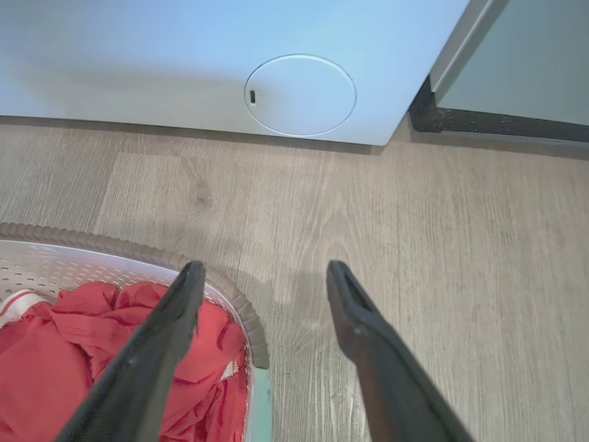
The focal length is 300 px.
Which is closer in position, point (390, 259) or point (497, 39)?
point (497, 39)

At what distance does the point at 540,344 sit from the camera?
0.35 meters

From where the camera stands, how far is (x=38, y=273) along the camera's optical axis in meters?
0.24

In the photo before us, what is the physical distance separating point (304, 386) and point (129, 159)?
1.129ft

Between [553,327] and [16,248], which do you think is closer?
[16,248]

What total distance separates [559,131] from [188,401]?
0.47 meters

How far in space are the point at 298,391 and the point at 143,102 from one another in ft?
1.15

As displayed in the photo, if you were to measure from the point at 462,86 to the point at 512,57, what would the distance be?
1.72 inches

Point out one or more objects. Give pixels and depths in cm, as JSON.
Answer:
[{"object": "round cover", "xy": [299, 94], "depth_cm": 29.7}, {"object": "dark strip", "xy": [532, 123], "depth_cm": 34.6}]

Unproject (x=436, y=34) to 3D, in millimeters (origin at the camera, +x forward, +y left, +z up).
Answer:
(234, -106, 140)

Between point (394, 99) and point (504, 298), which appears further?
point (504, 298)

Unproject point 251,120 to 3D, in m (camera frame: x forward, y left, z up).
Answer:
(0.339, 0.049, 0.114)

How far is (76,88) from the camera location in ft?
0.98

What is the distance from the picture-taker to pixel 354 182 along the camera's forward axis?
0.40 m

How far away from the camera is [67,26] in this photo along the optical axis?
8.88 inches

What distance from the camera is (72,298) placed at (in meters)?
0.26

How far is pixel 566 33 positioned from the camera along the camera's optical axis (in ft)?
0.79

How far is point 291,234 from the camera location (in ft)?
1.20
